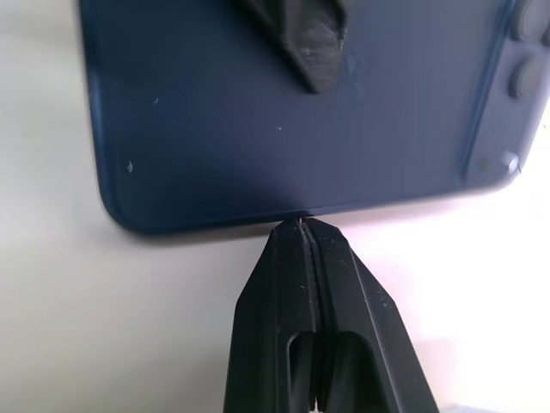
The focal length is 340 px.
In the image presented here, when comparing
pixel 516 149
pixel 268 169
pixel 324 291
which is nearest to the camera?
pixel 324 291

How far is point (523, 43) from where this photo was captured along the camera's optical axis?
4.17 inches

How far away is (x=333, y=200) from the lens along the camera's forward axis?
9.9 cm

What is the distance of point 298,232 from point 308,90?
0.036m

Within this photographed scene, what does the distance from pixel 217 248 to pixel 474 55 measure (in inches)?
3.80

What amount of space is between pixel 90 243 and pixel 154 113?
0.036 meters

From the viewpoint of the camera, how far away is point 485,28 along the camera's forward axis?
100mm

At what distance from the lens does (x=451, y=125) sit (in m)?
0.109

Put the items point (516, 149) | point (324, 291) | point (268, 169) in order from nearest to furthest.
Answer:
1. point (324, 291)
2. point (268, 169)
3. point (516, 149)

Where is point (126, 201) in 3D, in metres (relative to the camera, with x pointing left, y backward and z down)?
(0.033, -0.078, -0.001)

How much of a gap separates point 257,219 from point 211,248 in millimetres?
15

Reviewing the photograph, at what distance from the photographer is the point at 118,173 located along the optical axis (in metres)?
0.075

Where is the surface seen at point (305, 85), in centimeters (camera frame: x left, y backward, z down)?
(-0.9, -8.6, -3.0)

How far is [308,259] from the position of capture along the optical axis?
0.235 ft

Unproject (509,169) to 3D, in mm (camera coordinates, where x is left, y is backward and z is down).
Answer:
(-88, -124, -13)

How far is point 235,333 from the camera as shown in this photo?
0.060 meters

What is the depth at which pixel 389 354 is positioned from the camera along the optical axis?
56mm

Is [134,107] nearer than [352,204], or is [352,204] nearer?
[134,107]

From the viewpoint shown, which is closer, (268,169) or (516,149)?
(268,169)

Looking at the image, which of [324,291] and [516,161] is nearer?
[324,291]

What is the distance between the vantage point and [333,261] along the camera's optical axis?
0.069 metres

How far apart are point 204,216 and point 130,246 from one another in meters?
0.021

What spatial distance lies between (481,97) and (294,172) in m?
0.070
